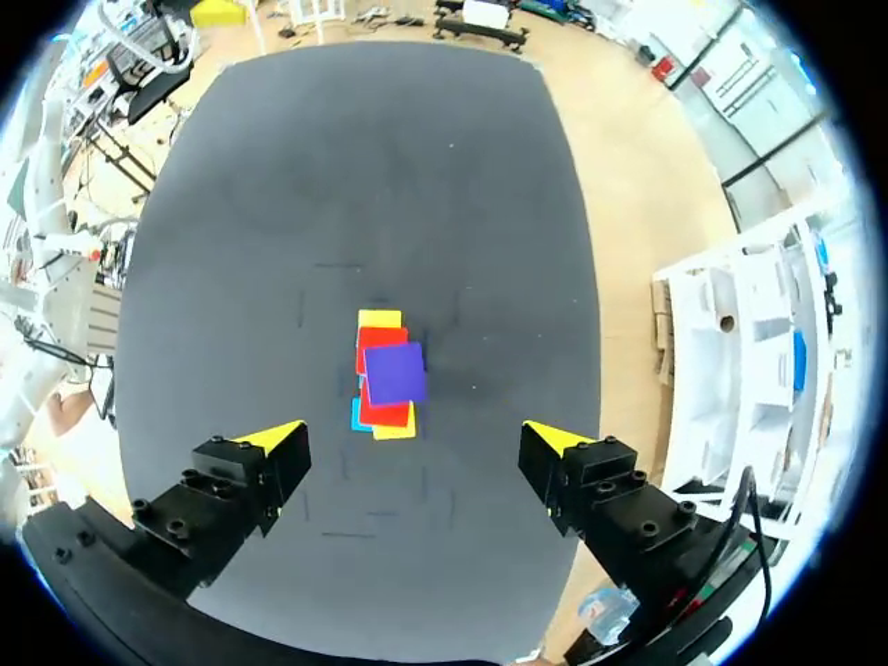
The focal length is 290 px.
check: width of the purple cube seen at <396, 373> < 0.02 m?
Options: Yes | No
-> No
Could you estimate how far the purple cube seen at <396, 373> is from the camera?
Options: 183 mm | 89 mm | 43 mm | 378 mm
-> 183 mm
